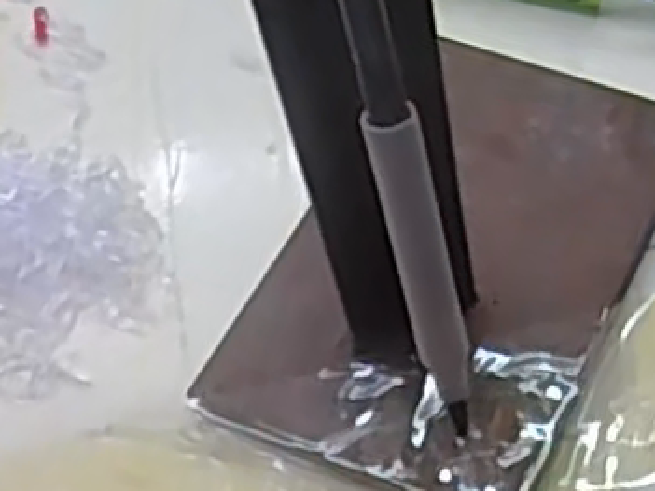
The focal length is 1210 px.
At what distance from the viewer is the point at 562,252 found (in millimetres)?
356

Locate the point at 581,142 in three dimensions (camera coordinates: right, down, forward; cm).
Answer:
(8.0, -3.2, 37.7)

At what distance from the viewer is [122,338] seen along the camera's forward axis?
1.245 ft

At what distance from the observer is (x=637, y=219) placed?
0.36m

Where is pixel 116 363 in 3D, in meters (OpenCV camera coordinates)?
(-0.062, 0.035, 0.377)

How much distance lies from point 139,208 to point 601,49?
165 millimetres

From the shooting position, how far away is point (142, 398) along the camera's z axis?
36.9cm

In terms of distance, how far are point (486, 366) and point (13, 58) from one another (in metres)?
0.22

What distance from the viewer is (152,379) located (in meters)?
0.37

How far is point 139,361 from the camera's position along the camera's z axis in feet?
1.23

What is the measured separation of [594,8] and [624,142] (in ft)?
0.23

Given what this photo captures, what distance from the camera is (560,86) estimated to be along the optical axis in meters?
0.39

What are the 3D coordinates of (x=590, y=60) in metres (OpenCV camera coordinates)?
(0.090, -0.063, 0.408)

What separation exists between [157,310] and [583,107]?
14.9 cm

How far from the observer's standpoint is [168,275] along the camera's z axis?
0.39 meters

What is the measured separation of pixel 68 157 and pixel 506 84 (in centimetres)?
14.9

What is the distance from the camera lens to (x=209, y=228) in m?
0.40
